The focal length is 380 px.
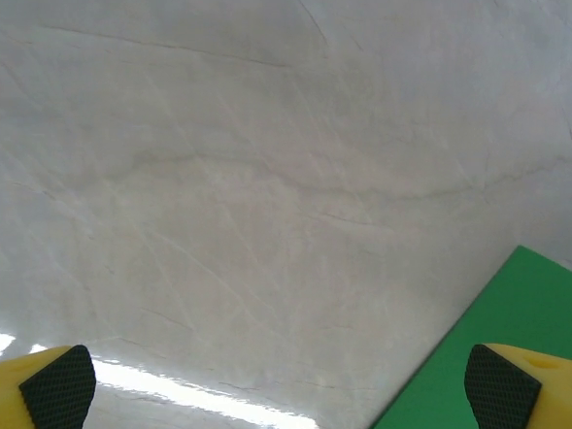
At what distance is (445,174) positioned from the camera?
0.207 meters

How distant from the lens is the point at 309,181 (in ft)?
0.607

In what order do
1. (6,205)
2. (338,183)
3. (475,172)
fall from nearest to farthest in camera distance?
(6,205), (338,183), (475,172)

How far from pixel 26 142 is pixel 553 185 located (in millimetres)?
275

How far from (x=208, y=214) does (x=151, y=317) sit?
2.14 inches

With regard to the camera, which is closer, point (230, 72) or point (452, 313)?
point (230, 72)

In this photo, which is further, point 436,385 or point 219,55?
point 436,385

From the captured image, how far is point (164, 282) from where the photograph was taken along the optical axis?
171 mm

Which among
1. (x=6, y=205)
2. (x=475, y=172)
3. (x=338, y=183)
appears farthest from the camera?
(x=475, y=172)

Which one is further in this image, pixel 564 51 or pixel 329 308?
pixel 564 51

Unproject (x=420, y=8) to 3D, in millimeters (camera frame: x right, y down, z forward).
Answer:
(66, -101, 189)

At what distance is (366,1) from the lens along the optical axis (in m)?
0.181

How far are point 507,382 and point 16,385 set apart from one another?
0.315ft

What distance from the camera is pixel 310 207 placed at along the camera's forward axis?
0.187 metres

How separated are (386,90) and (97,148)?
13.7 cm

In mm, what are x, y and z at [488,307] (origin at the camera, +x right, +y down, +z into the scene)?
(116, 53, 218)

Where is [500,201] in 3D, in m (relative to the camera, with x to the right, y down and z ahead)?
(0.123, -0.007, 0.220)

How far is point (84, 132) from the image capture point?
0.154 meters

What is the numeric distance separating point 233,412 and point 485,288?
159mm

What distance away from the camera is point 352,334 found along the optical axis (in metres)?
0.204

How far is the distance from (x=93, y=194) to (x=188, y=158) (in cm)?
4.3

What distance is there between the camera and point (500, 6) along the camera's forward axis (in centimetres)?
20.2

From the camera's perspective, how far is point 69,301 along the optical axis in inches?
6.33
